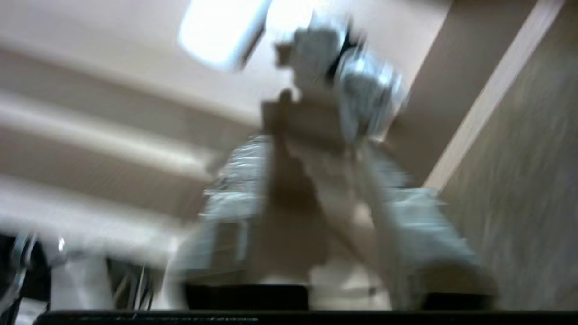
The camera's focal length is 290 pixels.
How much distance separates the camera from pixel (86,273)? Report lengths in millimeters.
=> 494
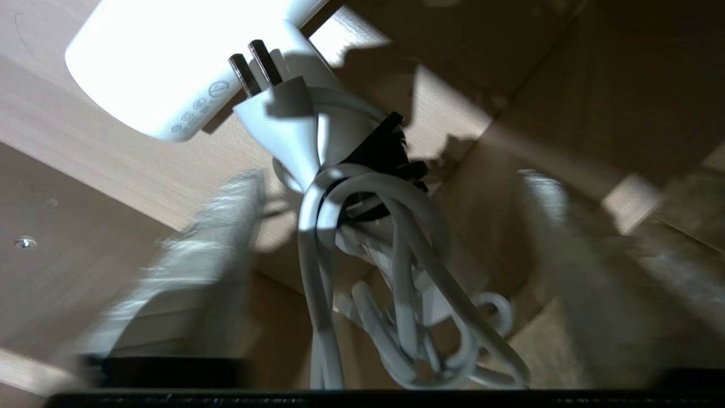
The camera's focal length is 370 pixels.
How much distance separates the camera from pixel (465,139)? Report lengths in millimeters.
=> 305
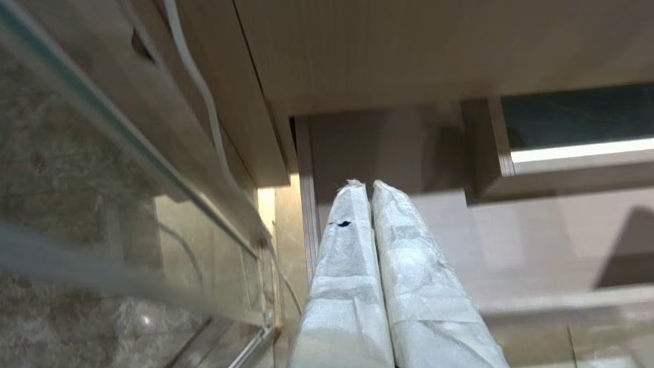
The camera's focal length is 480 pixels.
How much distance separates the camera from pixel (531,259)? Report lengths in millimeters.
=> 656
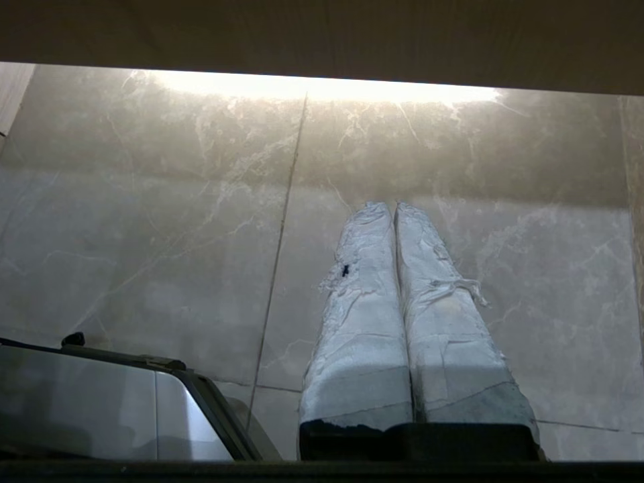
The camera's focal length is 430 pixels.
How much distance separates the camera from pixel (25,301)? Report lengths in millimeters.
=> 770
